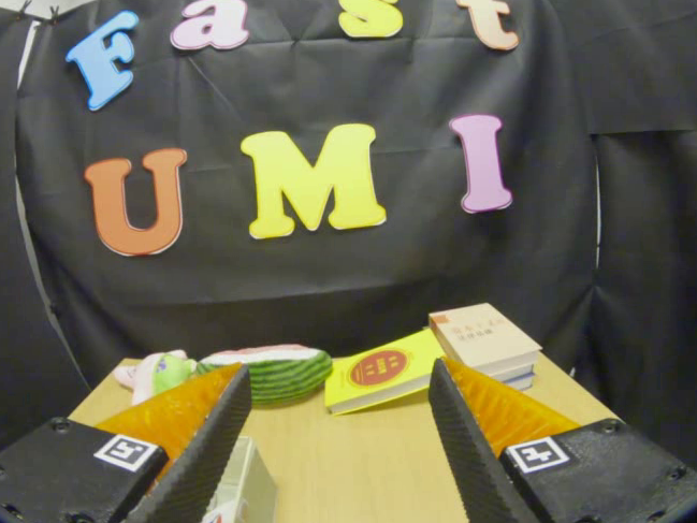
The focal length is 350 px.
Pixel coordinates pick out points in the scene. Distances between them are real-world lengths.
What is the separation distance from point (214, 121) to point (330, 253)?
0.49 metres

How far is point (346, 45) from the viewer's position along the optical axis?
29.16 inches

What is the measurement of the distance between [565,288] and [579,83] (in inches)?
31.05

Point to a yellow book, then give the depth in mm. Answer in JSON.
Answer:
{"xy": [382, 374], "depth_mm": 670}

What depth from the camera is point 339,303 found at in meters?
0.91

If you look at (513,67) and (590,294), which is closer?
(513,67)

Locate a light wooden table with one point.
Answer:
(356, 496)

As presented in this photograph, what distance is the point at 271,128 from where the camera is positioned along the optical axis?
2.585 feet

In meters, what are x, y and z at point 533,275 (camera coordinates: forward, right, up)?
(0.961, 0.569, -0.061)

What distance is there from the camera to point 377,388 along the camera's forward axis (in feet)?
2.05

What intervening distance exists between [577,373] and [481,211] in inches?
35.74

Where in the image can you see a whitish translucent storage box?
[248, 511]

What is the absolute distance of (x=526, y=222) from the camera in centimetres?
91.9

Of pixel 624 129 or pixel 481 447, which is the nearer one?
pixel 481 447

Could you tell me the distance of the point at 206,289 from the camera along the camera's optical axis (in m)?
0.86

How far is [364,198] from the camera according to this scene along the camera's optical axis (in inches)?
33.69

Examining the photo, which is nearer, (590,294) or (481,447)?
(481,447)

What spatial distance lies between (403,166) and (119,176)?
2.522 feet

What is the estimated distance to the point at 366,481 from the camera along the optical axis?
0.43m

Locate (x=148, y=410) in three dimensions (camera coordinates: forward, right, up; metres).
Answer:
(0.094, -0.068, -0.062)
